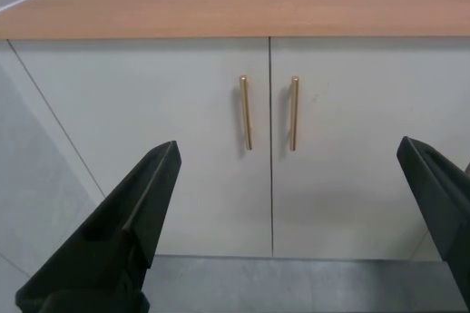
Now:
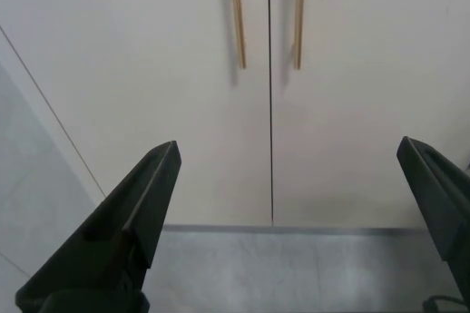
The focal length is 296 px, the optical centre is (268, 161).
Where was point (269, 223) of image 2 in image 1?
[269, 254]
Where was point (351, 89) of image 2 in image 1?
[337, 160]
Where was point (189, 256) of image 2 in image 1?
[199, 280]
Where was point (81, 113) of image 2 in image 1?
[112, 173]
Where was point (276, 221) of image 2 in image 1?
[275, 252]
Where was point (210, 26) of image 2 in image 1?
[222, 118]
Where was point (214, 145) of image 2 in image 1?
[223, 197]
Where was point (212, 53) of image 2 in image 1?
[224, 136]
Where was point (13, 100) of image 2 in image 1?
[58, 165]
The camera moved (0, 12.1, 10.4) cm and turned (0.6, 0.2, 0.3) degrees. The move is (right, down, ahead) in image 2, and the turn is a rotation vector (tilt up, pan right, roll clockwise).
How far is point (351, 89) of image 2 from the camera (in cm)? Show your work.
In image 1: (337, 160)
Lens distortion: small
Corrected for the turn = (337, 160) rotated by (-0.6, -0.2, -0.3) degrees = (336, 163)
Parallax in y = 163 - 89 = 74 px
Pixels from centre = 163 - 161 = 2 px
Depth = (focal length × move down - pixels from centre × move ahead) / parallax = (296 × 12.1 - 2 × 10.4) / 74 = (3581.6 - 20.8) / 74 = 3560.8 / 74 = 48.1 cm
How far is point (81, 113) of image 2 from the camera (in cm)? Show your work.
In image 1: (112, 173)
Lens distortion: small
Corrected for the turn = (112, 173) rotated by (-0.6, -0.2, -0.3) degrees = (111, 177)
Parallax in y = 177 - 113 = 64 px
Pixels from centre = 177 - 161 = 16 px
Depth = (focal length × move down - pixels from centre × move ahead) / parallax = (296 × 12.1 - 16 × 10.4) / 64 = (3581.6 - 166.4) / 64 = 3415.2 / 64 = 53.4 cm
